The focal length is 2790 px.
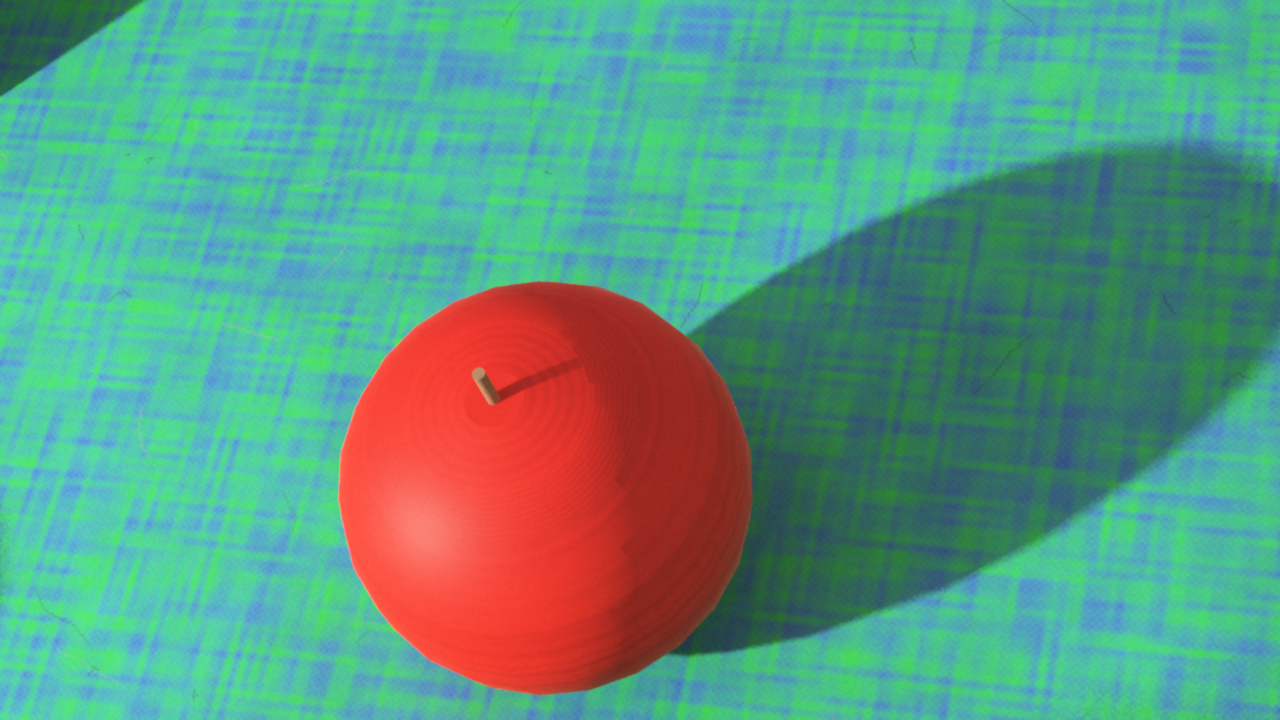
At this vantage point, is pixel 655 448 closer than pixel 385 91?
Yes

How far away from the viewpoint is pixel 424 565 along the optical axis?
522mm

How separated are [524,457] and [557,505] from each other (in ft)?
0.036

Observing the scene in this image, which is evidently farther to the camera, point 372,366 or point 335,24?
point 335,24

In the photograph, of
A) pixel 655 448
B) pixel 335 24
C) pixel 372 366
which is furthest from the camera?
pixel 335 24

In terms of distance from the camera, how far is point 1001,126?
61.3cm

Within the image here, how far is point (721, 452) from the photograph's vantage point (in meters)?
0.531

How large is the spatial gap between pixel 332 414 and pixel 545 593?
0.117 metres

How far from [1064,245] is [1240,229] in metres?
0.037

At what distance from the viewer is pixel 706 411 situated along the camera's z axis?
0.532 m

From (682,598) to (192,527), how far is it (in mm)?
135

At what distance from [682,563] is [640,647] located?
20 millimetres

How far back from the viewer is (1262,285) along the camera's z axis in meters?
0.579

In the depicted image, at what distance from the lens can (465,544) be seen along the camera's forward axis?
0.516 metres

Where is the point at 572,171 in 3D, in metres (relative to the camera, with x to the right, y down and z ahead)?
(-0.015, -0.043, 0.634)

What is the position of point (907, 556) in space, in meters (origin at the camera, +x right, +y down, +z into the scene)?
(0.054, 0.040, 0.569)

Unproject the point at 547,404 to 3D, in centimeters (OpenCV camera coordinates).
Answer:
(-1.7, 0.8, 51.9)

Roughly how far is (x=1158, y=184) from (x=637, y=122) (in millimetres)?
119

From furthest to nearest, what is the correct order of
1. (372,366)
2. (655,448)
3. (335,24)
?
(335,24)
(372,366)
(655,448)

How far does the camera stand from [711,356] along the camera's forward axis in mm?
602

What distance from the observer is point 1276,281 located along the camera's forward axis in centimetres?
57.9

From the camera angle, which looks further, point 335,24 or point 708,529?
point 335,24

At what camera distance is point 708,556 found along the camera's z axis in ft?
1.739
